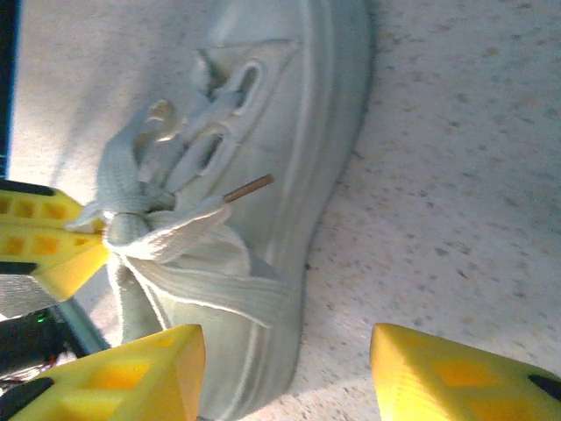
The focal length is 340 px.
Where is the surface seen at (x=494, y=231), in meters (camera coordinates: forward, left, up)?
(0.136, -0.085, -0.007)

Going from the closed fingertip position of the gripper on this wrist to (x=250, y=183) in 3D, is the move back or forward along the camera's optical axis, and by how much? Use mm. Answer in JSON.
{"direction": "forward", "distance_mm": 45}

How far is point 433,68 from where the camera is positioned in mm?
148

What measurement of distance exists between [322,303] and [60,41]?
1.416ft

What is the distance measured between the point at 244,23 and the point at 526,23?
11.0 centimetres

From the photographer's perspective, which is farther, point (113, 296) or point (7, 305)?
point (113, 296)

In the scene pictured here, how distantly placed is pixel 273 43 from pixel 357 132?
59 mm

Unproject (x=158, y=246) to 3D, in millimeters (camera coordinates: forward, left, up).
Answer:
(120, 43, -11)

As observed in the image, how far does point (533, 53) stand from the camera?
127 millimetres

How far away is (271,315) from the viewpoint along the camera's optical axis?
0.139 m

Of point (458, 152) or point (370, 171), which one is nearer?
point (458, 152)

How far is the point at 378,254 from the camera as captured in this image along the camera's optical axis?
167 millimetres

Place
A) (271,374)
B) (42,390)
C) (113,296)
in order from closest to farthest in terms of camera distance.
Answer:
(42,390), (271,374), (113,296)

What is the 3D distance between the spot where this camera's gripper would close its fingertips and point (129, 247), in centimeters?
6.7

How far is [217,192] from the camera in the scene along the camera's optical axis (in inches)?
5.74

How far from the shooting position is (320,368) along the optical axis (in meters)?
0.189

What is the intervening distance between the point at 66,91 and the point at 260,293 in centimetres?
39.2

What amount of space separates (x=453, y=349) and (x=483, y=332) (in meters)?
0.083

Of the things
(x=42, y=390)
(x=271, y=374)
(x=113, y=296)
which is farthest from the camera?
(x=113, y=296)

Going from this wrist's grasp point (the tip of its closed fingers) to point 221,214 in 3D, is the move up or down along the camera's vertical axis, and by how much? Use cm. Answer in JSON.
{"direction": "up", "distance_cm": 3.4}

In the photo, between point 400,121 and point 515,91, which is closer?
point 515,91

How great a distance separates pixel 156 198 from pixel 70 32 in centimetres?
35.7

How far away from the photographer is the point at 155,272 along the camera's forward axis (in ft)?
0.417

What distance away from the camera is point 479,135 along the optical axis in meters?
0.139

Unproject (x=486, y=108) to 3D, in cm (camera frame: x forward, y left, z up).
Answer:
(13.7, -8.2, 4.3)

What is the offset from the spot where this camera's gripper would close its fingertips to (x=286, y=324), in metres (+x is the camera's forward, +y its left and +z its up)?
(0.087, -0.001, -0.023)

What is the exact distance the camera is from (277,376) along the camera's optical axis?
0.187 meters
